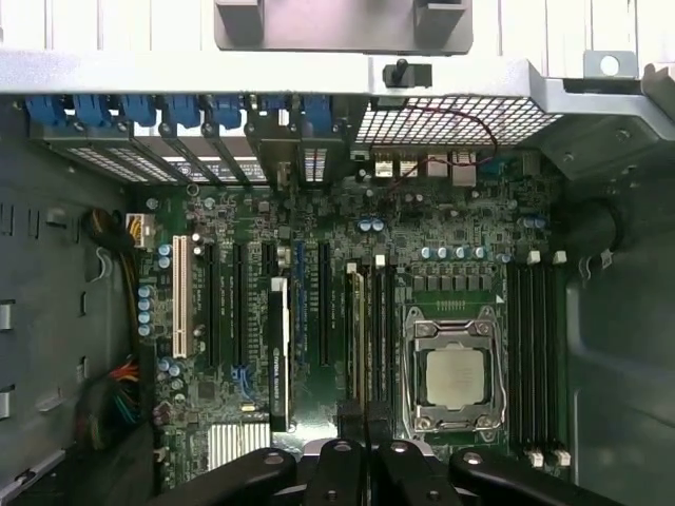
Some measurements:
### Which has the lower depth value, the point at (x=652, y=435) or the point at (x=419, y=372)?
The point at (x=652, y=435), I think.

### Which has the lower depth value, the point at (x=277, y=118) or the point at (x=263, y=364)?
The point at (x=277, y=118), I think.

### Which has the lower depth value, the point at (x=78, y=210) or the point at (x=249, y=269)?
The point at (x=78, y=210), I think.

### Next, the distance between the point at (x=263, y=364) and the point at (x=78, y=210).
Straight line: 0.156 metres.

### The point at (x=138, y=368) is how far from the camera?
0.280 metres or so.

### If you measured straight from the point at (x=249, y=269) to the point at (x=138, y=368) with a ruler, what would you get?
Roughly 0.100 metres.

### If you measured straight from the point at (x=419, y=372) to the point at (x=277, y=118) with a ruler, what would you get?
It's about 0.207 metres.

